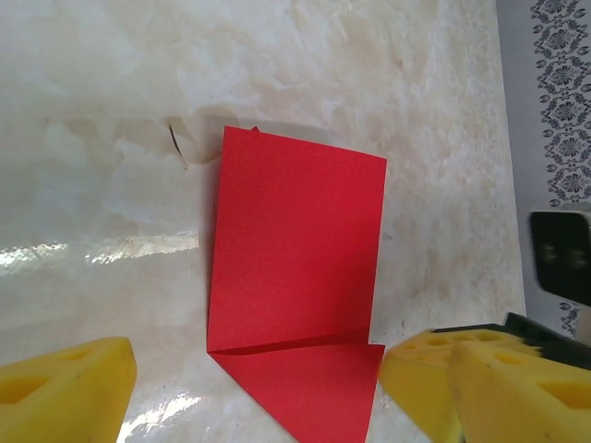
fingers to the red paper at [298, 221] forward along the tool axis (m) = 0.09
